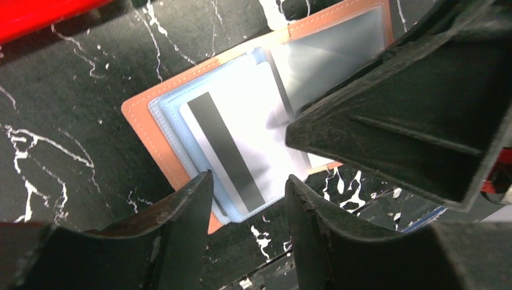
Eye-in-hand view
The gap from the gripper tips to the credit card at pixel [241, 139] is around 3 centimetres.
